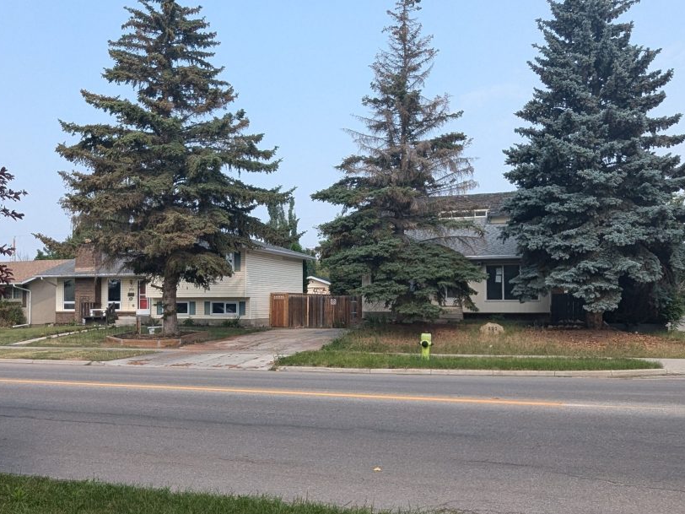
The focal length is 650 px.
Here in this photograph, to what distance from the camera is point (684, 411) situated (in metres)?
10.2

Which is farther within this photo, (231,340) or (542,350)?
(231,340)

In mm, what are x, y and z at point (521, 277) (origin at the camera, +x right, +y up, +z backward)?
(6642, -752, -23964)

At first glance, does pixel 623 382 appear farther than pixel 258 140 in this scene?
No

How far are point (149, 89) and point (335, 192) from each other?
869 cm

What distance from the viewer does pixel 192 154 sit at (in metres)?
25.1

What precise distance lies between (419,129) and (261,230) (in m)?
7.54

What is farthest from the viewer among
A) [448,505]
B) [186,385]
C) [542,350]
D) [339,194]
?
[339,194]

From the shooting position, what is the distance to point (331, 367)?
1804 centimetres

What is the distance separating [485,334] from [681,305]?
10061 millimetres

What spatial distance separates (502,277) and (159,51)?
17342 millimetres

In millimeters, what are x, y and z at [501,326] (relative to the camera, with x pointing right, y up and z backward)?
(6178, -2689, -25156)

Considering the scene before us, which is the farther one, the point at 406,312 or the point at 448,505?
the point at 406,312

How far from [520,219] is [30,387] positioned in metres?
17.8

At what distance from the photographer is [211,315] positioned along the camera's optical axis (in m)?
34.9

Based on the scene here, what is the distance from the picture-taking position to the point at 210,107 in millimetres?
25578

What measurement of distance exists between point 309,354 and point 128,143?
445 inches

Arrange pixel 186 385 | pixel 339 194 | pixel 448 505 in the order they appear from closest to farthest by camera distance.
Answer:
1. pixel 448 505
2. pixel 186 385
3. pixel 339 194

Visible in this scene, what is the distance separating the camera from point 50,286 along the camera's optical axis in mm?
40968

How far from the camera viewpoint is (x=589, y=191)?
74.9 feet

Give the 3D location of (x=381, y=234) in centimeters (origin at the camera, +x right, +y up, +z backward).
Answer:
(138, 80, -2284)

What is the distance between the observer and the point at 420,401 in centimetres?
1158

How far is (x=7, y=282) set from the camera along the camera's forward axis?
5.73m
